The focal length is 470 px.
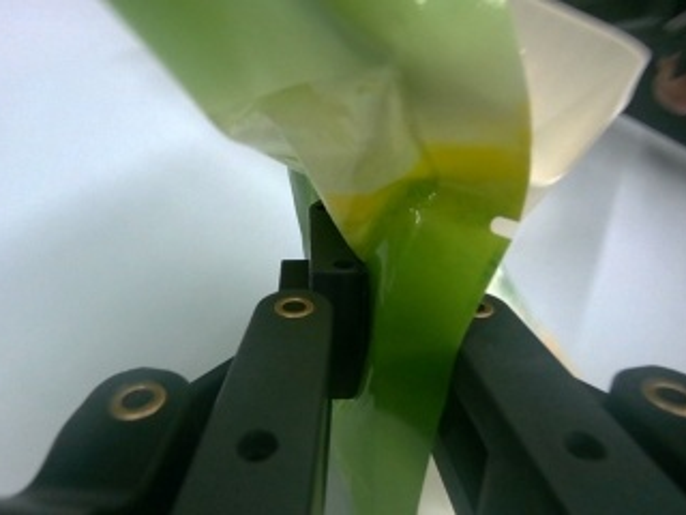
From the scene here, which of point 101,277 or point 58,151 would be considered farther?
point 58,151

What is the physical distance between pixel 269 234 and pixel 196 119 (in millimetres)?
101

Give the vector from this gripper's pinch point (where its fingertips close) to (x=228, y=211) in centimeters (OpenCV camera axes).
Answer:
(-5.9, -1.9, 12.6)

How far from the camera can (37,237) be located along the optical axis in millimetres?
192

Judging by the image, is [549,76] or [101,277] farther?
[549,76]

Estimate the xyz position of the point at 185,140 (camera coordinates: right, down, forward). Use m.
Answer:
(-0.090, -0.067, 0.262)

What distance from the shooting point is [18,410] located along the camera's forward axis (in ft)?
0.477

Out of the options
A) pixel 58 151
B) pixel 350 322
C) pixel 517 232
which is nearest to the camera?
pixel 350 322

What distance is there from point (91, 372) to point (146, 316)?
0.097 feet

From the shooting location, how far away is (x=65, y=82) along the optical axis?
26.9cm

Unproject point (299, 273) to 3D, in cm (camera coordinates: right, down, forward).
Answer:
(-0.9, 0.3, 9.8)

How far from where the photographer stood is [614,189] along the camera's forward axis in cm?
35.8

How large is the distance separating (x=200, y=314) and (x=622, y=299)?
0.235 metres

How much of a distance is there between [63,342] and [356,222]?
134 millimetres

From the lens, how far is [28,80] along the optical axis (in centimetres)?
26.1

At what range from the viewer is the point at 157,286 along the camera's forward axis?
193 mm

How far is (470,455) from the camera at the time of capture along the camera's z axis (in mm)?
72

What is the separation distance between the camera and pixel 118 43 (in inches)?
12.39

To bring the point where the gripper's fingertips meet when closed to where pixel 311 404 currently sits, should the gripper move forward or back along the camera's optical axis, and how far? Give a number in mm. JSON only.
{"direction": "back", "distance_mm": 51}

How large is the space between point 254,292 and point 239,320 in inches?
0.64

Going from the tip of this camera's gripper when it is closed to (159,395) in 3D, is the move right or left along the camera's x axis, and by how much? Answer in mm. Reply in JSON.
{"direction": "left", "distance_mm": 25}

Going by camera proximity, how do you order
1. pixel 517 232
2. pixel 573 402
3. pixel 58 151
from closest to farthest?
pixel 573 402, pixel 58 151, pixel 517 232

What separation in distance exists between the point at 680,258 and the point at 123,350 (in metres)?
0.344

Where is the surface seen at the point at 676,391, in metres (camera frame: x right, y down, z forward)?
(0.044, 0.018, 0.063)

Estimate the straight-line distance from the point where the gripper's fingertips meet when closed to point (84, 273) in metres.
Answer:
0.134

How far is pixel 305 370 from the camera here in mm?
63

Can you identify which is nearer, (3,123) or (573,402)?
(573,402)
